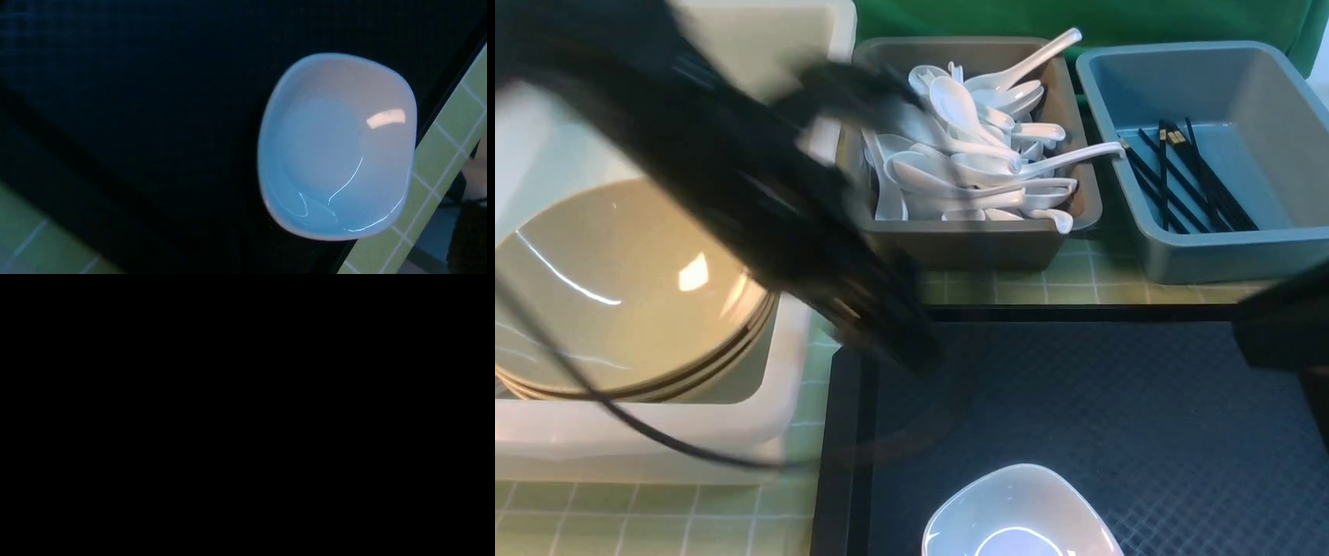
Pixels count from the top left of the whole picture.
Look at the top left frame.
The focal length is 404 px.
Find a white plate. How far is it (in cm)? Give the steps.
Location: (336, 148)
Opposite edges: (325, 240), (347, 54)
Apparent size = √((347 - 325)² + (240 - 54)²) = 187 px
Physical size ≈ 13.3 cm
Depth = focal length · physical size / apparent size = 404 · 13.3 / 187 = 28.7 cm
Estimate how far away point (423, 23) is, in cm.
34.6
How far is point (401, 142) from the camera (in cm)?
30.6
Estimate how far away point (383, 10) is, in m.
0.332
